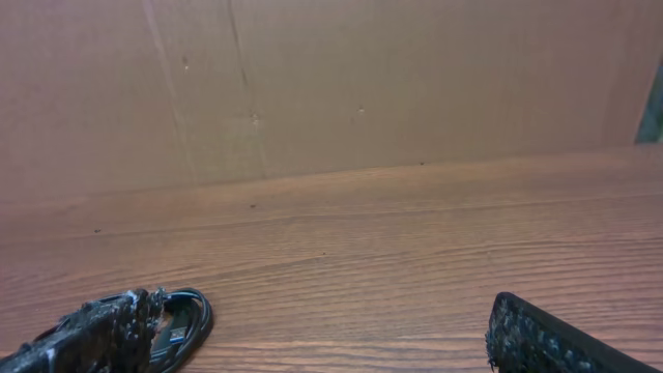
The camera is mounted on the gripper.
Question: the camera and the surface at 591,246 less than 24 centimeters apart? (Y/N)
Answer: N

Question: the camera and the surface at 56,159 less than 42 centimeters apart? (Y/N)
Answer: N

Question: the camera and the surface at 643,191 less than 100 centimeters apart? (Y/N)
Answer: Y

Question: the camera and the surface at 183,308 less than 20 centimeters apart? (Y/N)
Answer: N

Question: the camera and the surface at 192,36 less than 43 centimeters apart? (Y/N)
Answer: N

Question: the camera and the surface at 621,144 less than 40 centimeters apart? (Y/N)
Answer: N

